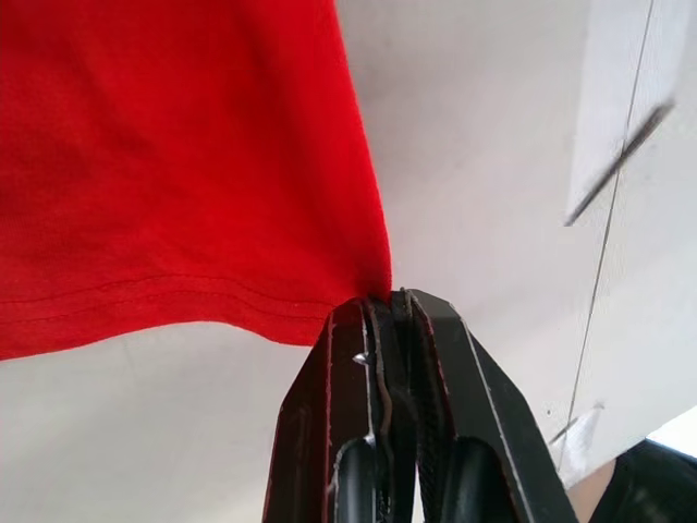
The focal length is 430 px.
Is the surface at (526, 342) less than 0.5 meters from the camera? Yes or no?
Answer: yes
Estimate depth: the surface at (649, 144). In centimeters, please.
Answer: about 17.0 centimeters
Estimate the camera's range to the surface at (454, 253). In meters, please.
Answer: about 0.153 meters
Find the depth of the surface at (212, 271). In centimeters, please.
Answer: about 11.2 centimeters
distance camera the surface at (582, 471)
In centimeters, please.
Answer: about 31.2 centimeters
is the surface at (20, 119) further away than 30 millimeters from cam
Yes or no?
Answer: yes
